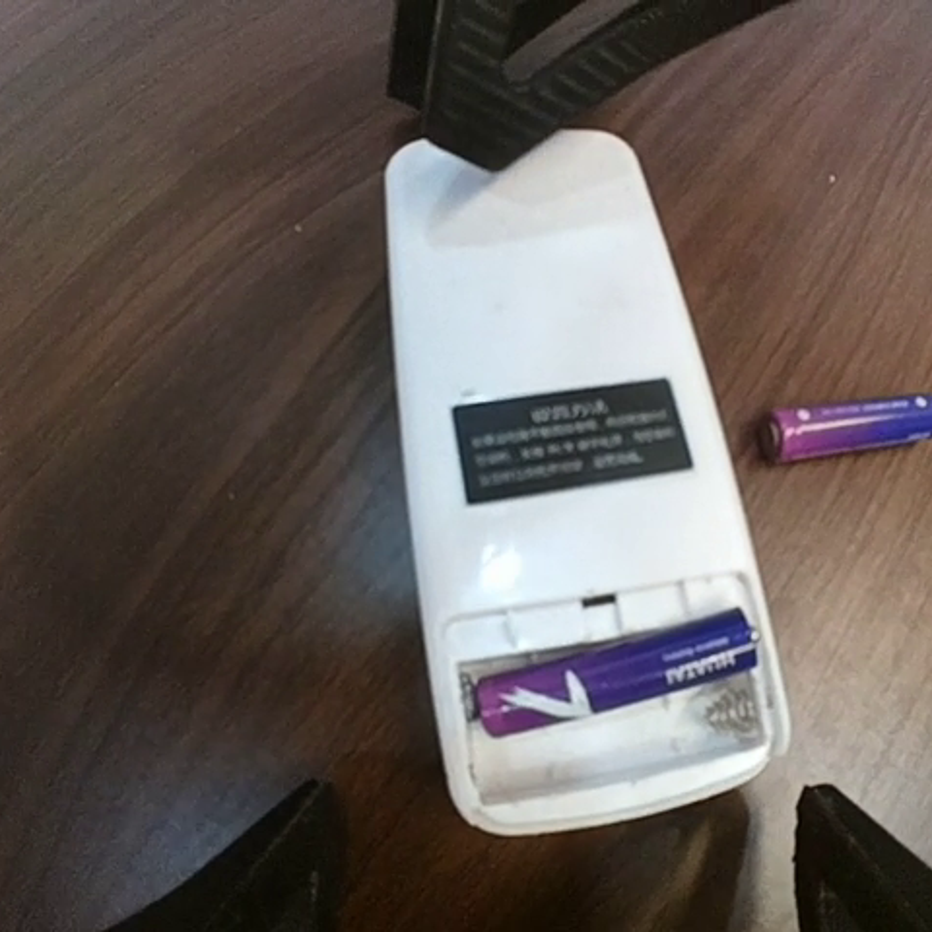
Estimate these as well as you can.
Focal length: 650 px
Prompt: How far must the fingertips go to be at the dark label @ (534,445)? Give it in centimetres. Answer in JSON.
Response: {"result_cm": 6.0}

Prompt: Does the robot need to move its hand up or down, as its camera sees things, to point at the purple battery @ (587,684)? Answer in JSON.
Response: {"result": "up"}

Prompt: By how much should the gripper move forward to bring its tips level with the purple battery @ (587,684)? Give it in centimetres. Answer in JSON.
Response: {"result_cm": 1.0}

